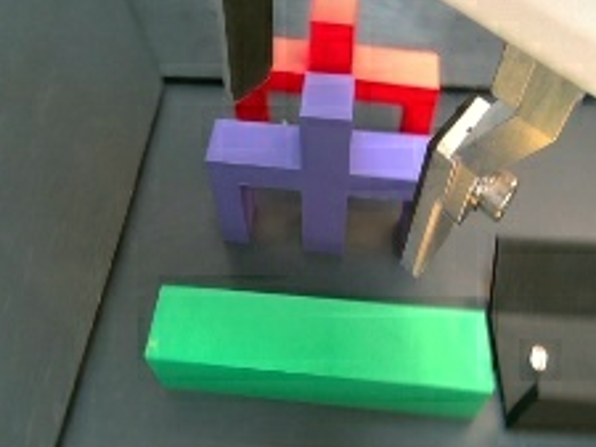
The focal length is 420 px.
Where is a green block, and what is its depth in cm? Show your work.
Location: (279, 347)
Edges: (150, 337), (491, 365)
Apparent size = √((491 - 150)² + (365 - 337)²) = 342 px
True size ≈ 19.8 cm
Depth = focal length × true size / apparent size = 420 × 19.8 / 342 = 24.3 cm
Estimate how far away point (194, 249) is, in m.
0.318
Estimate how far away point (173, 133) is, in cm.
37.4
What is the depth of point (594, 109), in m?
0.373
